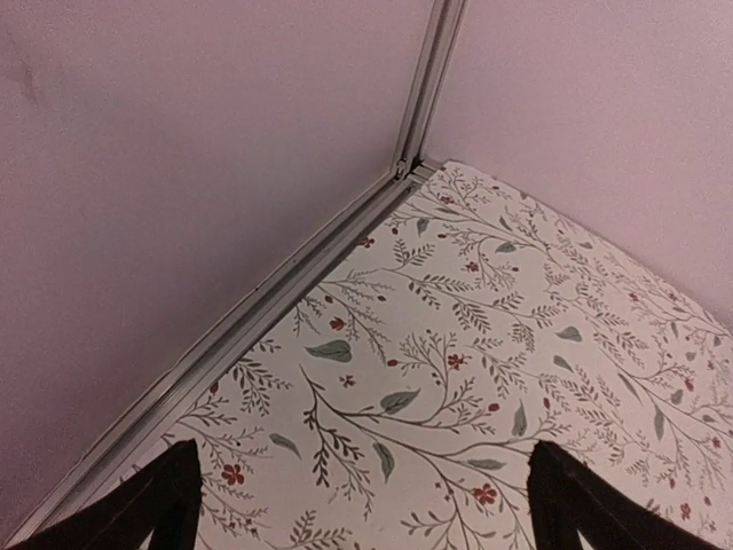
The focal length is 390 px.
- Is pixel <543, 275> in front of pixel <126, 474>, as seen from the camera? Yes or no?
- no
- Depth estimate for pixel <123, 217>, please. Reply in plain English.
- Looks like 188 mm.
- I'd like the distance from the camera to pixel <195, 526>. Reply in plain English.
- Pixel <195, 526> sits about 84 mm away.
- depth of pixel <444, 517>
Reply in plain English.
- Pixel <444, 517> sits about 210 mm away.
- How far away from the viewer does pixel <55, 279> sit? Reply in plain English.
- It's roughly 160 mm from the lens.
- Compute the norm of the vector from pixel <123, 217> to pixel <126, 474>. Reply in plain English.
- I get 156 mm.
